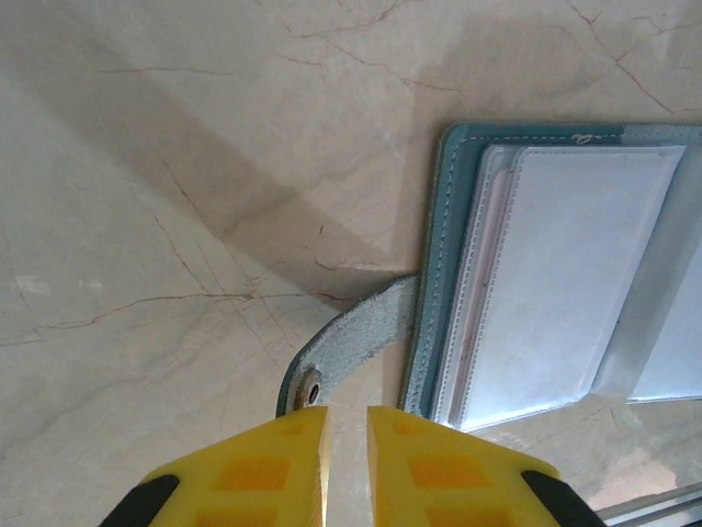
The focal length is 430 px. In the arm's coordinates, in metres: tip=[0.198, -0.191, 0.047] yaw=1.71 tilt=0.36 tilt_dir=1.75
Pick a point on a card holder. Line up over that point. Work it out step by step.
Card holder: pixel (565, 286)
Spot straight below the gripper: (319, 370)
Offset right in the picture ≈ 0.077 m
Offset up in the picture ≈ 0.010 m
Picture right, in the arm's axes = (cos(yaw), sin(yaw)) = (cos(1.71), sin(1.71)) = (-0.139, 0.990)
Picture up, in the arm's axes = (-sin(yaw), cos(yaw)) = (-0.990, -0.139)
Move = offset right × picture right + offset up × picture up = 0.077 × (-0.139, 0.990) + 0.010 × (-0.990, -0.139) = (-0.021, 0.075) m
New position = tip + move = (0.198, -0.191) + (-0.021, 0.075) = (0.177, -0.116) m
Distance to move = √((-0.021)² + 0.075²) = 0.078 m
Already lined up (within 0.02 m)? 0.078 ≥ 0.02, so no
